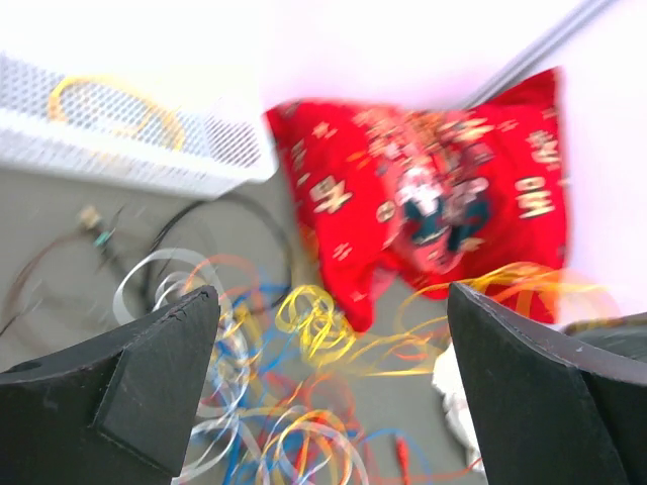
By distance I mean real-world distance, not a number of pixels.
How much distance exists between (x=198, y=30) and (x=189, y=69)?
60 mm

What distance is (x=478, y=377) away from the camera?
0.380 ft

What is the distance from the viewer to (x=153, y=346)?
9.7 cm

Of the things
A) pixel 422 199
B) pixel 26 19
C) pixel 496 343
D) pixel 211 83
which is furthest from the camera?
pixel 422 199

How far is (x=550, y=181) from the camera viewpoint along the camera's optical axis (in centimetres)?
73.9

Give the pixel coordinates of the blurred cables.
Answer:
(304, 334)

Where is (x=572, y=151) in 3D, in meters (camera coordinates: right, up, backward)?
(0.491, 0.185, -0.787)

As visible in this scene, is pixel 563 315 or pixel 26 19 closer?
pixel 26 19

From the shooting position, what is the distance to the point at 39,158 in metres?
0.413

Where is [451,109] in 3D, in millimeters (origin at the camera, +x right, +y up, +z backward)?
(288, 313, -922)

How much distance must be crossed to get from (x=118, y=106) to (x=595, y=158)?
0.842 metres

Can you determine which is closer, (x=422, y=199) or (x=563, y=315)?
(x=422, y=199)

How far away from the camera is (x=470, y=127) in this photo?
0.786 meters

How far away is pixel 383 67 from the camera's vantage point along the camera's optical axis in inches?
29.75

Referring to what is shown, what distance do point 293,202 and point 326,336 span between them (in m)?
0.253

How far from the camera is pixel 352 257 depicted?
0.639 meters

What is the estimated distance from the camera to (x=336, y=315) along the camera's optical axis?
622mm

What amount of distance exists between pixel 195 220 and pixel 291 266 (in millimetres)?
162
